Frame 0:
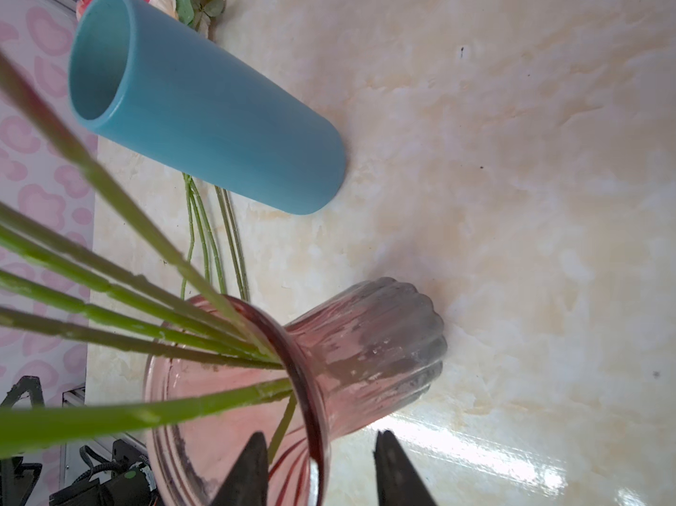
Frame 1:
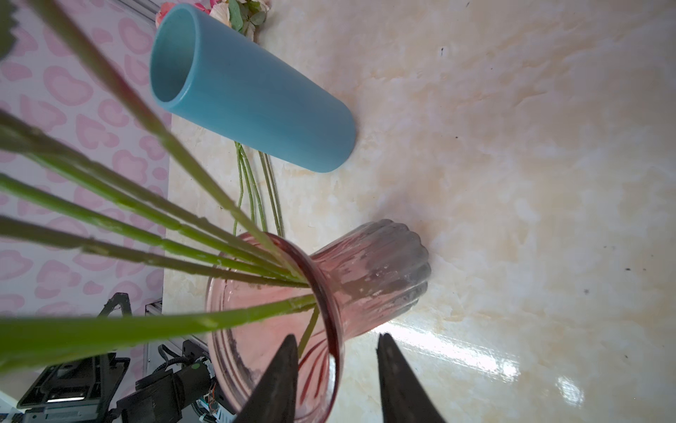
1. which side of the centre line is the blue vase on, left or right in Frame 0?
Left
